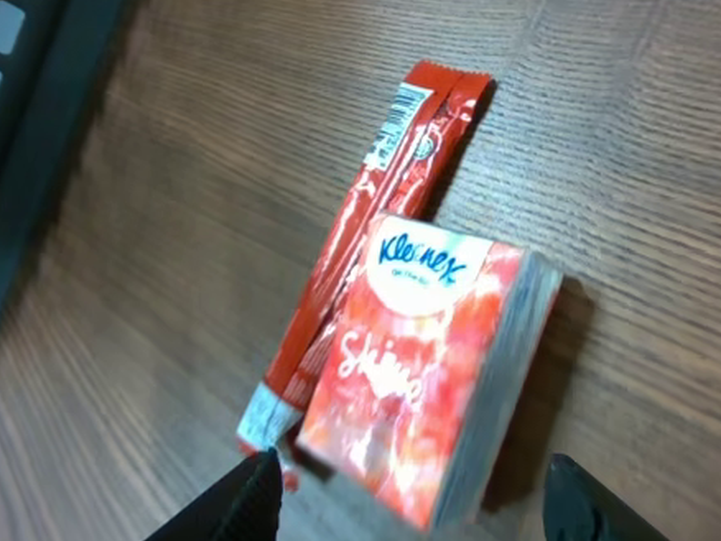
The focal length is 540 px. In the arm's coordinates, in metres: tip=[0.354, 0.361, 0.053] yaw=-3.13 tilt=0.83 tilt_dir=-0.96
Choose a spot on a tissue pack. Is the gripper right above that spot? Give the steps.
Tissue pack: pixel (425, 375)
Spot straight below the gripper: (530, 453)
Gap right in the image ≈ -0.015 m
Gap up in the image ≈ 0.020 m
Image right, in the arm's axes = (cos(yaw), sin(yaw)) = (cos(-3.13), sin(-3.13)) = (-1.000, -0.012)
Image up, in the arm's axes = (-sin(yaw), cos(yaw)) = (0.012, -1.000)
Move = gap right × image right + gap up × image up = -0.015 × (-1.000, -0.012) + 0.020 × (0.012, -1.000) = (0.015, -0.020) m
New position = tip + move = (0.354, 0.361) + (0.015, -0.020) = (0.369, 0.341) m
Distance to move = √(0.015² + (-0.020)²) = 0.025 m
Lined up (within 0.02 m)? 0.025 ≥ 0.02, so no
